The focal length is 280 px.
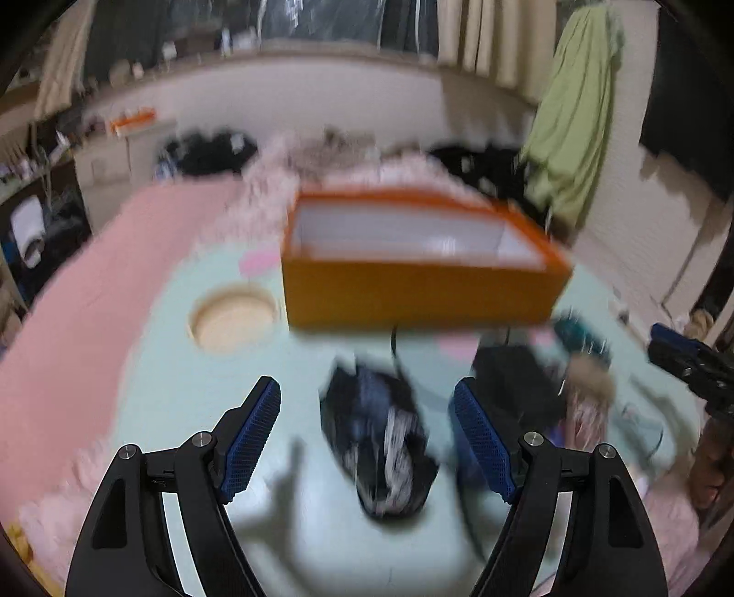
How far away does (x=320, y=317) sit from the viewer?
0.638 feet

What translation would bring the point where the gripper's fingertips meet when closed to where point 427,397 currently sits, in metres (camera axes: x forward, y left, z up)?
(0.038, -0.040, -0.021)

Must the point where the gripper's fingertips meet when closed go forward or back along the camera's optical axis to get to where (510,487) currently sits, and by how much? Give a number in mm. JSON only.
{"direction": "back", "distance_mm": 73}

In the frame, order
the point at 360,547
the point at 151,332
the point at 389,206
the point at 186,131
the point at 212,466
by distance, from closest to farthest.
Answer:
the point at 212,466 → the point at 360,547 → the point at 151,332 → the point at 389,206 → the point at 186,131

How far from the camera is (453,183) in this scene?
903 mm

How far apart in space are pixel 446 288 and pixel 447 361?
5.2 centimetres

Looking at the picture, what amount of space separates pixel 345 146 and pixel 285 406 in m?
1.153

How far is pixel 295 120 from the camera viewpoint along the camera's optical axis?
1.047 meters

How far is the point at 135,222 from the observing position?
63.5cm

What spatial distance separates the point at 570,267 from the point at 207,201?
3.081 ft

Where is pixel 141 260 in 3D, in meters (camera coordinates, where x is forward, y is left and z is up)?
(0.503, 0.523, 0.111)

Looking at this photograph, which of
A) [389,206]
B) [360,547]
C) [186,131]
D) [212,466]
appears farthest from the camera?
[186,131]

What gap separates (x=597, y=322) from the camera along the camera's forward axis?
25.0cm

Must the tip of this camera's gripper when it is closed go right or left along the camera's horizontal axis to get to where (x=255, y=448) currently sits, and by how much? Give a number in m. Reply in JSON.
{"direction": "left", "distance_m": 0.034}

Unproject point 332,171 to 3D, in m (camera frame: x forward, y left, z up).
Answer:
(0.924, 0.114, 0.485)

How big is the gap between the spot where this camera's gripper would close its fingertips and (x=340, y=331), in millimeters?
78

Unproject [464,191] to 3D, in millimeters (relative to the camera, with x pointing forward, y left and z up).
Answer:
(814, -318, 370)

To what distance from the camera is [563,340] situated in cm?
21.7

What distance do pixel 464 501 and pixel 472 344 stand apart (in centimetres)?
12.1

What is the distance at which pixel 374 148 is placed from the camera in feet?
3.478

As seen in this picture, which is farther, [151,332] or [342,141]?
[342,141]

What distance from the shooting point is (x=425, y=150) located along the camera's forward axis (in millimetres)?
1195

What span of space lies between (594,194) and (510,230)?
3.197ft

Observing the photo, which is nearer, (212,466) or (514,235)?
(212,466)

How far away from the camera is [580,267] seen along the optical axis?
1.171ft

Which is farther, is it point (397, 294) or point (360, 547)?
point (397, 294)

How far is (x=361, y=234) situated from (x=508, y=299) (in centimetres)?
15.9
